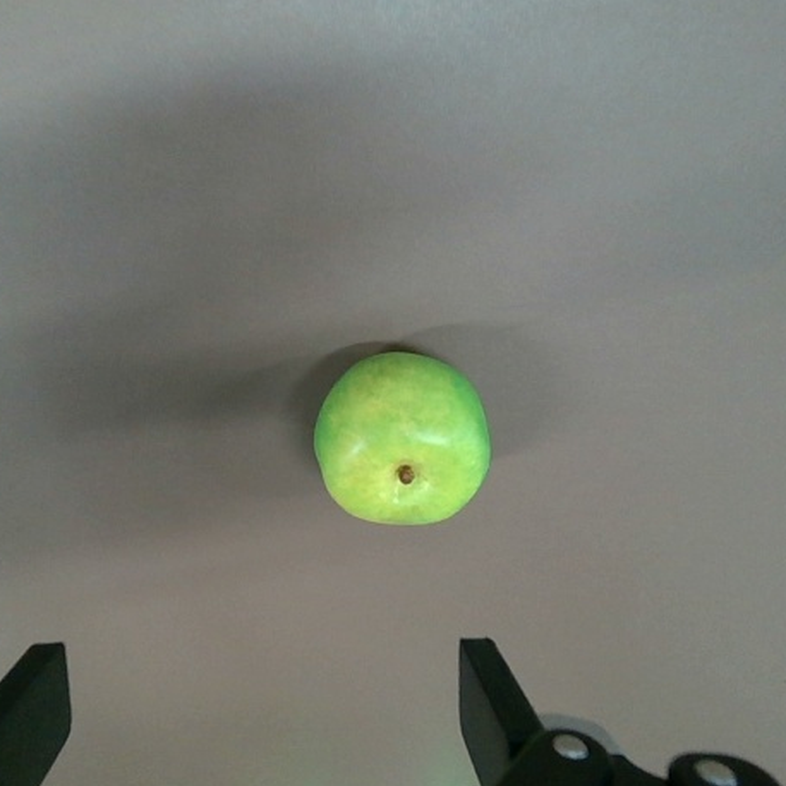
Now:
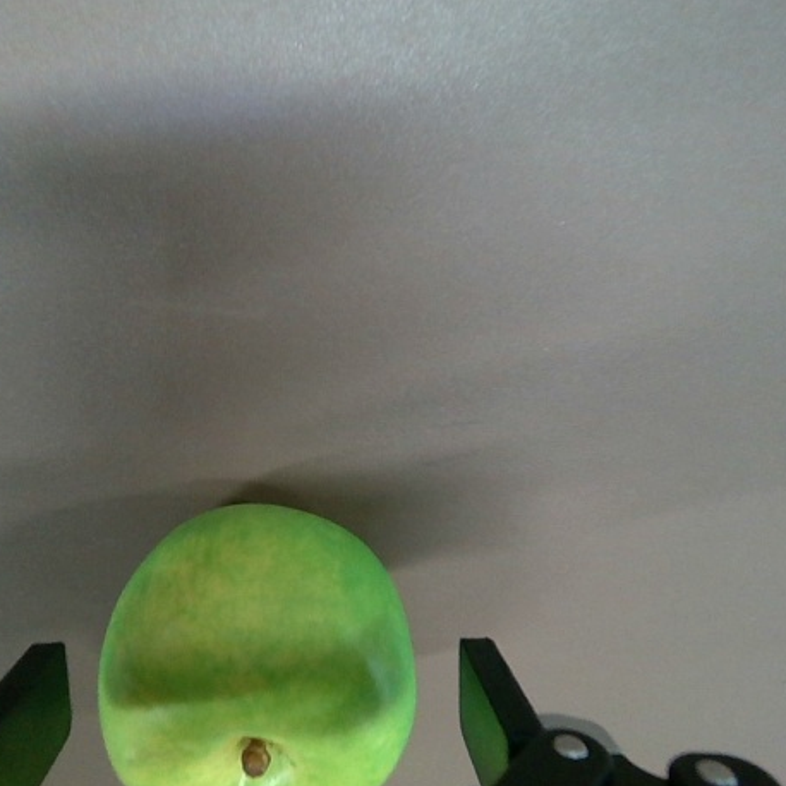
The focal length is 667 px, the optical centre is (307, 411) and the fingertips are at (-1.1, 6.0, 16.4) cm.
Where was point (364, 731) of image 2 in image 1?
[464, 456]
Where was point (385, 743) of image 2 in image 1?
[476, 464]
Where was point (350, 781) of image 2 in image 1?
[457, 486]
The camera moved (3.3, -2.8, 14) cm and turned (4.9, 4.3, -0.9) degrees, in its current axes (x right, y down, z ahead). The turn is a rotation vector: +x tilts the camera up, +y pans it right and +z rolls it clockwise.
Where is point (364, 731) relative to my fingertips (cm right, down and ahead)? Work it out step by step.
Match in image 1: (464, 456)
Lens distortion: small
Without the rotation = (464, 456) rotated by (-4.9, -4.3, 0.9) degrees = (412, 515)
Shift in y = 515 − 731 = -216 px
Pixels from centre = 515 − 411 = 104 px
Depth = (focal length × move down − pixels from centre × move ahead) ÷ shift = (667 × (-2.8) − 104 × 14) ÷ (-216) = (-1867.6 − 1456) ÷ (-216) = -3323.6 ÷ (-216) = 15.4 cm
Right of the camera = (x − centre x) × depth ÷ focal length = (364 − 307) × 15.4 ÷ 667 = 1.3 cm
Down from the camera = (y − centre y) × depth ÷ focal length = (731 − 411) × 15.4 ÷ 667 = 7.4 cm
Offset = (right, down, depth) − fingertips = (1.3, 7.4, 15.4) − (-1.1, 6.0, 16.4) = (2.4, 1.4, -1.0) cm
Between the fingers? maybe
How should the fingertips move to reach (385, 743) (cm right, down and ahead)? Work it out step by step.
Match in image 1: (476, 464)
Lens distortion: small
Without the rotation = (476, 464) rotated by (-4.9, -4.3, 0.9) degrees = (424, 523)
Shift in y = 523 − 743 = -220 px
Pixels from centre = 523 − 411 = 112 px
Depth = (focal length × move down − pixels from centre × move ahead) ÷ shift = (667 × (-2.8) − 112 × 14) ÷ (-220) = (-1867.6 − 1568) ÷ (-220) = -3435.6 ÷ (-220) = 15.6 cm
Right of the camera = (x − centre x) × depth ÷ focal length = (385 − 307) × 15.6 ÷ 667 = 1.8 cm
Down from the camera = (y − centre y) × depth ÷ focal length = (743 − 411) × 15.6 ÷ 667 = 7.8 cm
Offset = (right, down, depth) − fingertips = (1.8, 7.8, 15.6) − (-1.1, 6.0, 16.4) = (2.9, 1.8, -0.8) cm
Between the fingers? no
